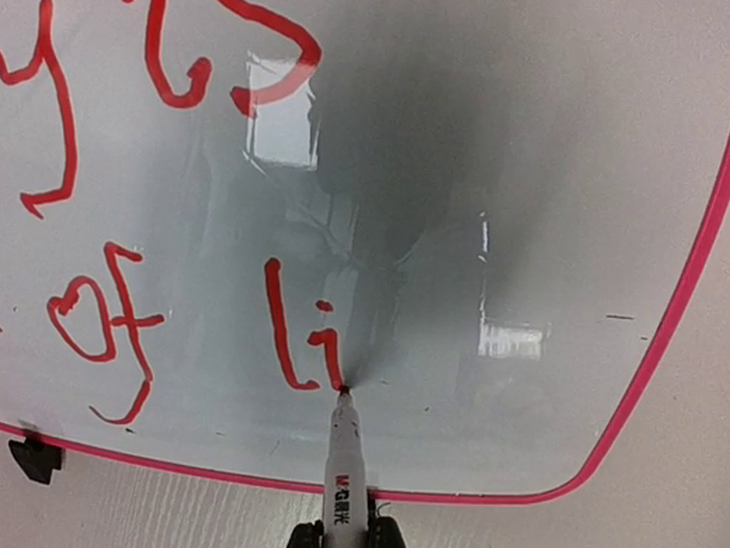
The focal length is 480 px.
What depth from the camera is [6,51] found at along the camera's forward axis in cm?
9.4

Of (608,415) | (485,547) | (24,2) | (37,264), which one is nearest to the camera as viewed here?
(24,2)

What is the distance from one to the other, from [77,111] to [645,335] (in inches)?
6.86

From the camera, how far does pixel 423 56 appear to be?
96 mm

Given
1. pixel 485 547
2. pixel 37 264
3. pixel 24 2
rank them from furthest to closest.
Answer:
pixel 485 547
pixel 37 264
pixel 24 2

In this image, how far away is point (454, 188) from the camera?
11.2 centimetres

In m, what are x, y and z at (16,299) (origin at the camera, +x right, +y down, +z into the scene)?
(-0.125, 0.008, 0.142)

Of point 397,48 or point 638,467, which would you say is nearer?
point 397,48

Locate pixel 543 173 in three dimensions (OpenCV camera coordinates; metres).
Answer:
(0.043, -0.024, 0.109)

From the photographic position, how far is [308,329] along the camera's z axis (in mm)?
139

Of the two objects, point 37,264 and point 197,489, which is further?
point 197,489

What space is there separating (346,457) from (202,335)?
0.061m

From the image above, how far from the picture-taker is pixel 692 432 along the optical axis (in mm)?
212

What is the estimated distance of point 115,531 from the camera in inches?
8.07

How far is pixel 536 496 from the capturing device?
0.182 m

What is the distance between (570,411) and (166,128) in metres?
0.152

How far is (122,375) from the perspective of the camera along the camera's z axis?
15.8cm

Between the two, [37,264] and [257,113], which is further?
[37,264]

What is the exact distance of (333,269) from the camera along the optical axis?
12.7 cm

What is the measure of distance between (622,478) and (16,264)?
28.3 cm

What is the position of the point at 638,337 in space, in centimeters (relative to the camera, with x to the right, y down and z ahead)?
(8.5, 1.9, 13.3)

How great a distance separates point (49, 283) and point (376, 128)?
0.117m

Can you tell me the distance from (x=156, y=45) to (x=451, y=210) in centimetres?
8.0
